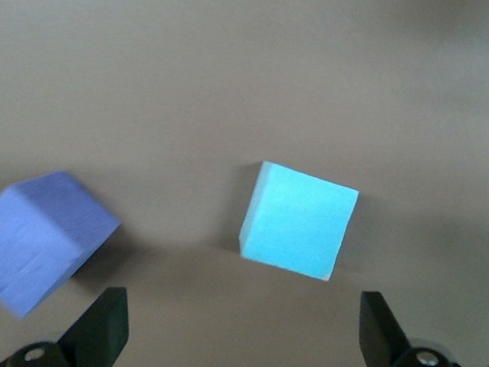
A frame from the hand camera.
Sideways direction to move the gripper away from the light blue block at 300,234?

Left

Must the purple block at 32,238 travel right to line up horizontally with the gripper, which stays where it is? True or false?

True

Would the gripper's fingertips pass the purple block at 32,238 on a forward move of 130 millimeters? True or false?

True

